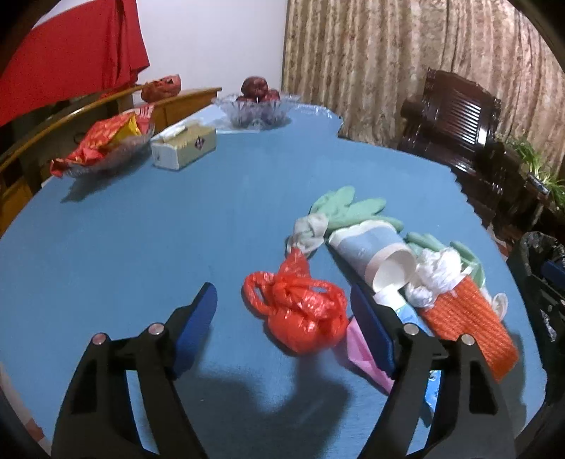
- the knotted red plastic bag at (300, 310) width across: 5.5 cm
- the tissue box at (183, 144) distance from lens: 34.3 cm
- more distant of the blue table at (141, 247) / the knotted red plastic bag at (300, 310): The blue table
